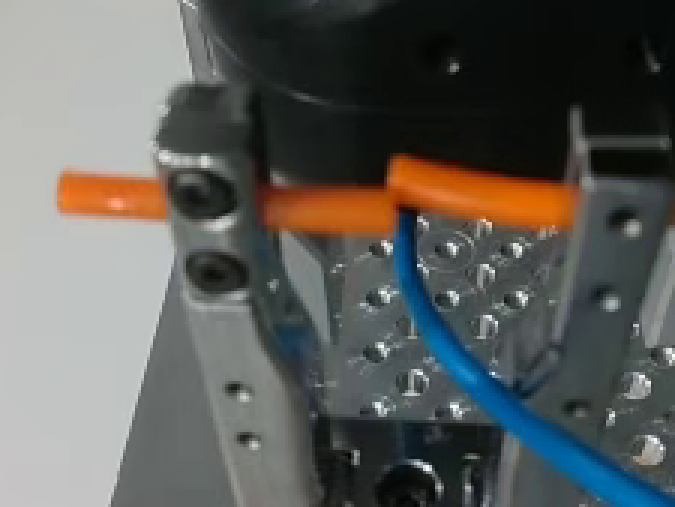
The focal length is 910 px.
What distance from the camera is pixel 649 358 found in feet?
0.803

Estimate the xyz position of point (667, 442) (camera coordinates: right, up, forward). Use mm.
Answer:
(85, -49, 227)

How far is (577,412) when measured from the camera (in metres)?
0.071

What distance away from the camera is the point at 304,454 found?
0.079 metres

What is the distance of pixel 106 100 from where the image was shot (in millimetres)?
358

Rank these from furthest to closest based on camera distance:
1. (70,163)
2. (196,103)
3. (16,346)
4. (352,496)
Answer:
1. (70,163)
2. (16,346)
3. (352,496)
4. (196,103)

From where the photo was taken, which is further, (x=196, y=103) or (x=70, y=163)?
(x=70, y=163)

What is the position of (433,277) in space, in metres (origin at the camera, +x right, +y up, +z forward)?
(0.029, -0.007, 0.270)

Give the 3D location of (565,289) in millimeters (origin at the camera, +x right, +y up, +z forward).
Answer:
(15, -2, 60)

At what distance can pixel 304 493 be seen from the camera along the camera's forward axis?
0.273 feet

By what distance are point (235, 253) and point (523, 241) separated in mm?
227

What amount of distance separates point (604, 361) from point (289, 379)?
24 mm

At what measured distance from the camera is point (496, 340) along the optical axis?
0.252 m

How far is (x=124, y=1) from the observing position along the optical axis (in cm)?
41.4

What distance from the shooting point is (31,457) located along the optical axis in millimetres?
243

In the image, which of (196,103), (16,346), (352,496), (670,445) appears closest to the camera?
(196,103)

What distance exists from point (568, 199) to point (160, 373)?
0.210 m

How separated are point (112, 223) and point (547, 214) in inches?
10.26

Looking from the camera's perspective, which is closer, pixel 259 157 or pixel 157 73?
pixel 259 157

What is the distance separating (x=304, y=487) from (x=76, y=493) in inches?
6.65

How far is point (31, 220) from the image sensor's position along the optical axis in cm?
30.9

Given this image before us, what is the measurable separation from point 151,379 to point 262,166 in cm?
20.3

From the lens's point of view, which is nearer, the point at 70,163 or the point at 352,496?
the point at 352,496
